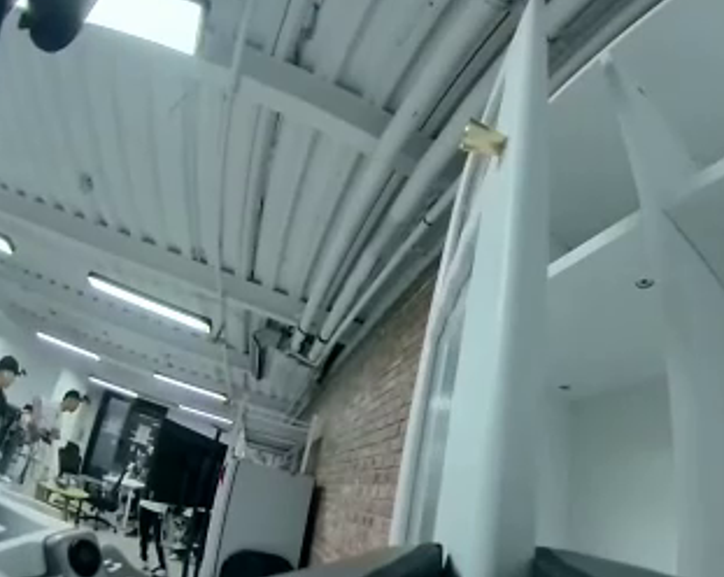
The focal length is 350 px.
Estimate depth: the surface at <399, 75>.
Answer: 143.4 centimeters
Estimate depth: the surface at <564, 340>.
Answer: 30.9 centimeters
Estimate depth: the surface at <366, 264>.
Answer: 183.3 centimeters
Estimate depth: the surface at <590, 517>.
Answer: 29.9 centimeters
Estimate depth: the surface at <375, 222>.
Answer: 213.1 centimeters
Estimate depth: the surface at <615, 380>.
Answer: 33.2 centimeters
